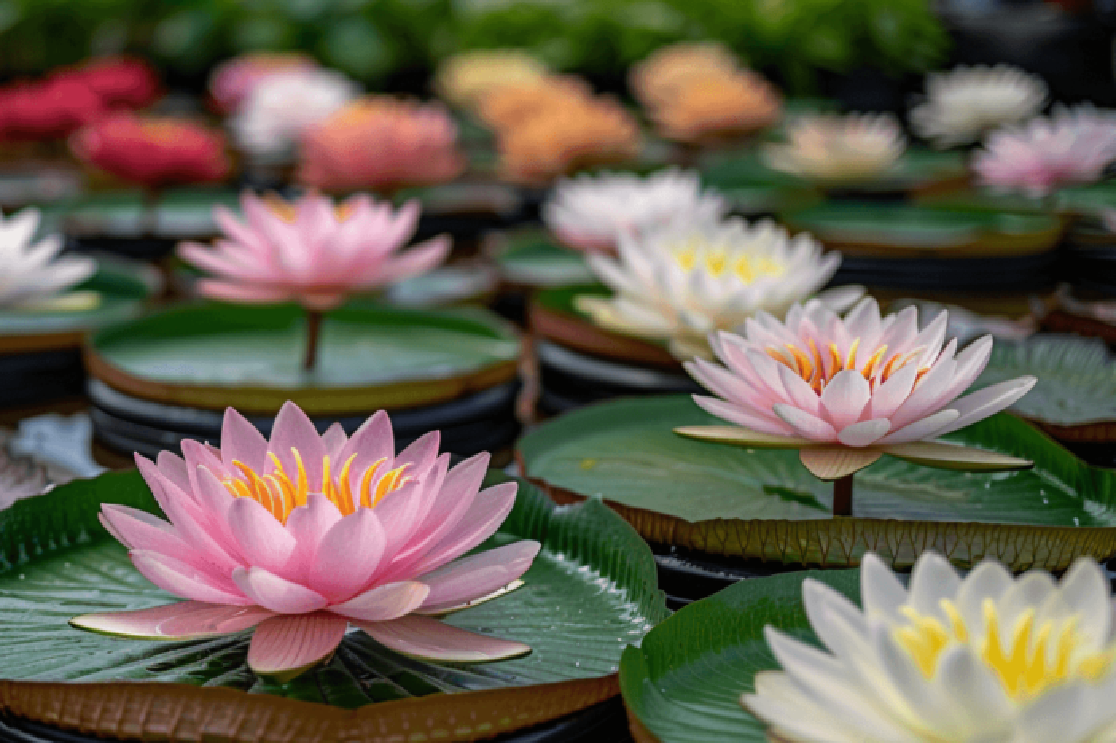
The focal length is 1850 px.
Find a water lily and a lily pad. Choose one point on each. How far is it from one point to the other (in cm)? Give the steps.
Water lily: at (319, 543), depth ~ 57.7 cm
Lily pad: at (214, 686), depth ~ 58.1 cm
Gap in the image plane ~ 5.6 cm
Depth gap = 58.1 - 57.7 = 0.4 cm
Total distance = sqrt(gap in the image plane**2 + depth gap**2) = sqrt(5.6**2 + 0.4**2) = 5.6 cm
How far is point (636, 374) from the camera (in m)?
0.956
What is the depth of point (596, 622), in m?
0.646
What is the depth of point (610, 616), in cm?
64.9
